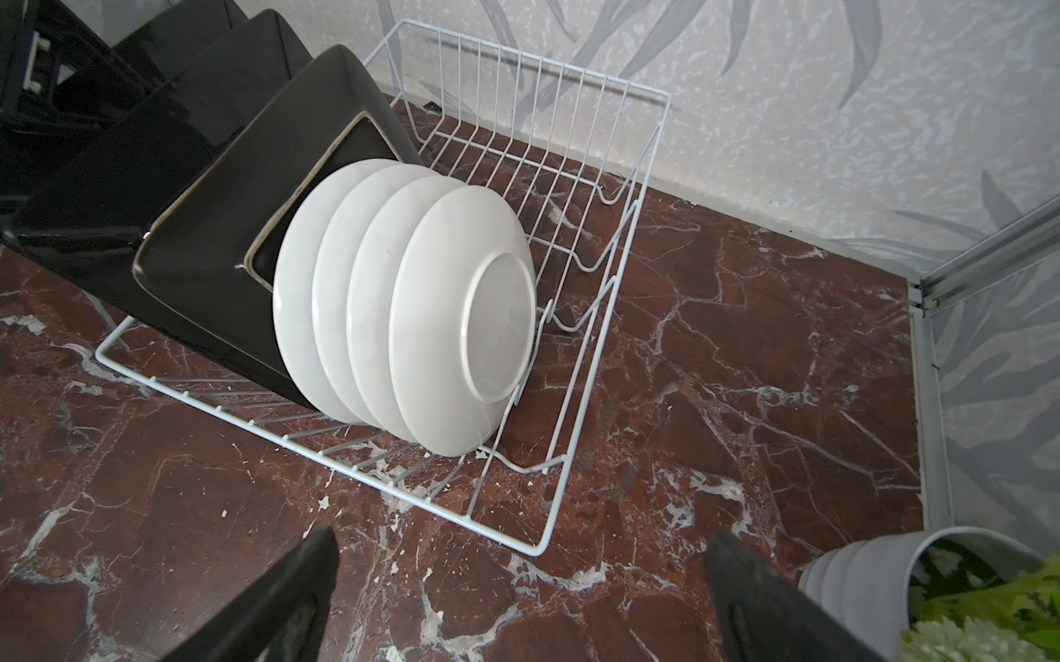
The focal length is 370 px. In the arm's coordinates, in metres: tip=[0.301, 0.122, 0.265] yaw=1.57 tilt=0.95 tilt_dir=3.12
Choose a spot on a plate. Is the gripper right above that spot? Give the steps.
Plate: pixel (465, 302)
Going straight down, the gripper lands at: (501, 544)
Offset right in the picture: about -0.027 m
Offset up in the picture: about 0.135 m
Picture right, in the arm's axes = (cos(yaw), sin(yaw)) = (cos(1.57), sin(1.57)) = (0.001, 1.000)
Picture up, in the arm's axes = (-sin(yaw), cos(yaw)) = (-1.000, 0.001)
Move = offset right * picture right + offset up * picture up = -0.027 * (0.001, 1.000) + 0.135 * (-1.000, 0.001) = (-0.135, -0.027) m
Target = tip + move = (0.301, 0.122) + (-0.135, -0.027) = (0.166, 0.095) m
Distance to move = sqrt((-0.135)^2 + (-0.027)^2) = 0.138 m
Lined up (within 0.02 m)? 0.138 >= 0.02, so no
